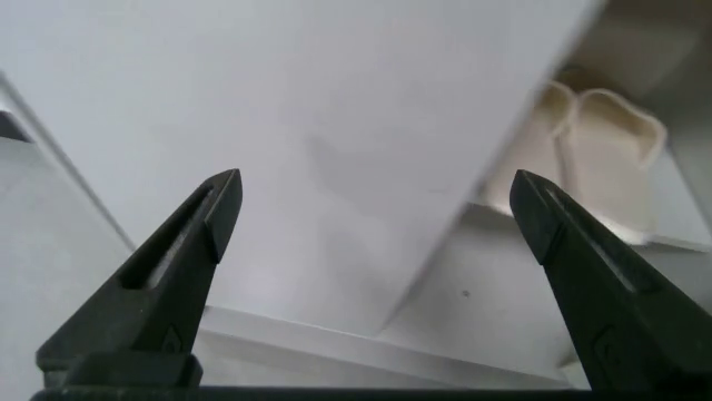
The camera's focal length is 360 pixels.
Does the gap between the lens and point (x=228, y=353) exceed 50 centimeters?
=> no
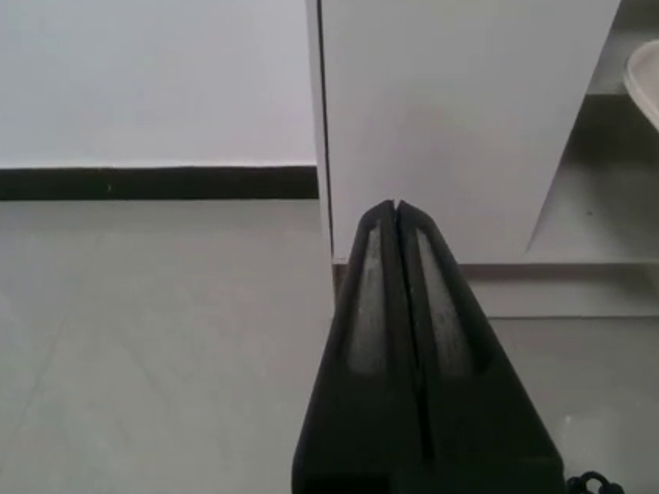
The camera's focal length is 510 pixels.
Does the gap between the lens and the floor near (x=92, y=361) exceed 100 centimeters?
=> no
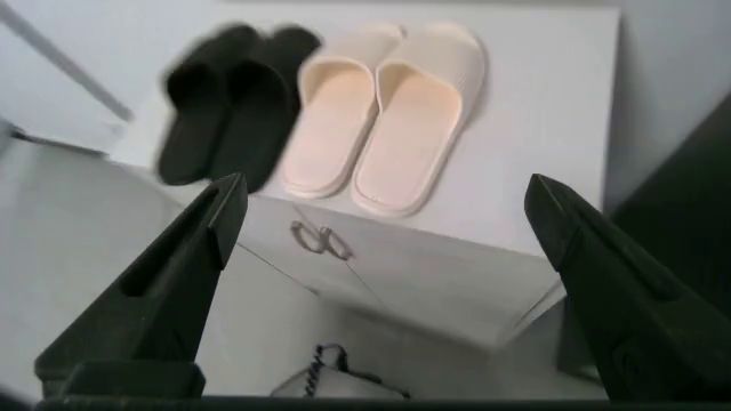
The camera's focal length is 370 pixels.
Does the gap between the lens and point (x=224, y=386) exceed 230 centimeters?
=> no
